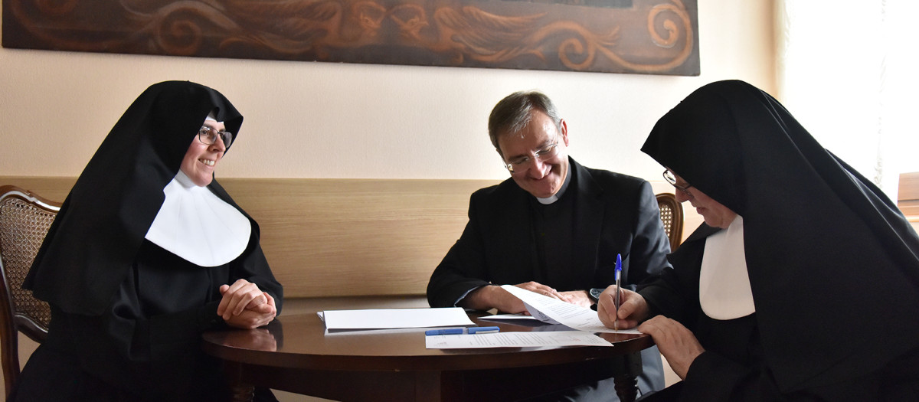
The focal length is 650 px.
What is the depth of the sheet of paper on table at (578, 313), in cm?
177.0
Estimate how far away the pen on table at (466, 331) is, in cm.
152.2
